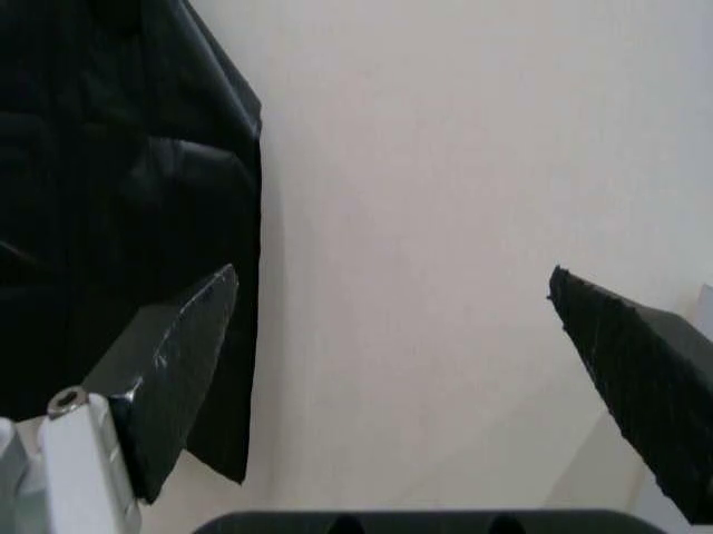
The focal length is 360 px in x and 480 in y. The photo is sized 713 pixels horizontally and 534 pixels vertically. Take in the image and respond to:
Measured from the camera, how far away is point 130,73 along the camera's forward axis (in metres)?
0.310

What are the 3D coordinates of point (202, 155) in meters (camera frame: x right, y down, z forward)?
(-0.128, -0.074, 0.309)

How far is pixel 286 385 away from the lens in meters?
0.382

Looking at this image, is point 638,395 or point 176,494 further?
point 176,494

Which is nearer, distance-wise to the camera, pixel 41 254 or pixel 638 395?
pixel 638 395

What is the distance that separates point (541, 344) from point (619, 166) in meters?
0.141

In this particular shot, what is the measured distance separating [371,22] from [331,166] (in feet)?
0.326

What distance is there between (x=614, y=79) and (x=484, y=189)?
0.421 feet

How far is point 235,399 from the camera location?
33.5 centimetres

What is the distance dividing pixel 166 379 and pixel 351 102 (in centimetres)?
28.2

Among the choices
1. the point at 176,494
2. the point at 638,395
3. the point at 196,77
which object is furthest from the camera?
the point at 176,494

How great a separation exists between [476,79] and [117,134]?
0.322 meters

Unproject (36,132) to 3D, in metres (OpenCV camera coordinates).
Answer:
(-0.279, -0.092, 0.317)

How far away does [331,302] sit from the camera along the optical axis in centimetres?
36.2

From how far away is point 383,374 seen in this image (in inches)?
14.66

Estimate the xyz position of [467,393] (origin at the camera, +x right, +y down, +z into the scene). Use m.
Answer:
(0.119, 0.095, 0.371)

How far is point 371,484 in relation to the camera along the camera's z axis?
15.63 inches

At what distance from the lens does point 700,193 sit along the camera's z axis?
1.057ft

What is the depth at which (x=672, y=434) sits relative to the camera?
76 mm

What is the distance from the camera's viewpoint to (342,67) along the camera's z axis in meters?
0.321

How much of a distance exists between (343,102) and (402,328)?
0.172 metres

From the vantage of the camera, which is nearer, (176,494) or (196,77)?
(196,77)

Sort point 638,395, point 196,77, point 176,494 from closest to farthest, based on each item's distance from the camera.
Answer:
point 638,395
point 196,77
point 176,494
